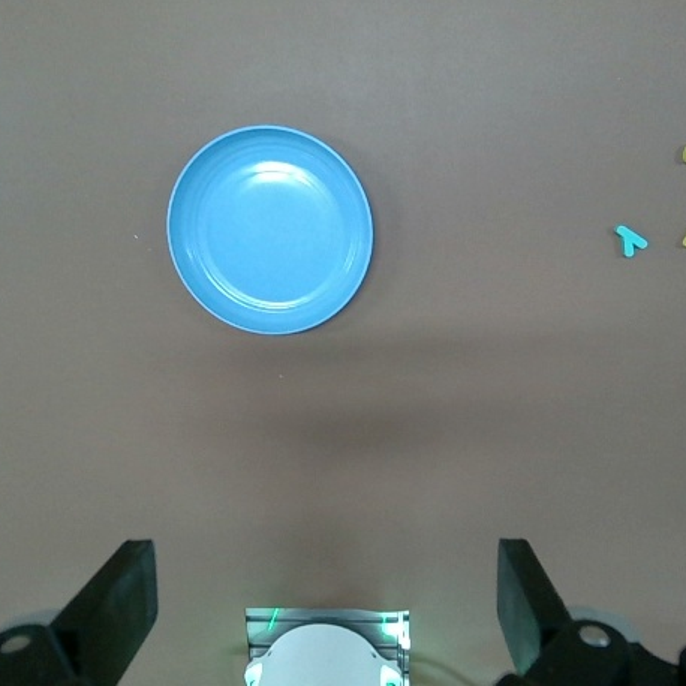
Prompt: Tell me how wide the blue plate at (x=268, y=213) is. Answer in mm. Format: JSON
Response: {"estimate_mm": 195}

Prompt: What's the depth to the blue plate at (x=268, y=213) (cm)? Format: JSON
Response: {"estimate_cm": 56.3}

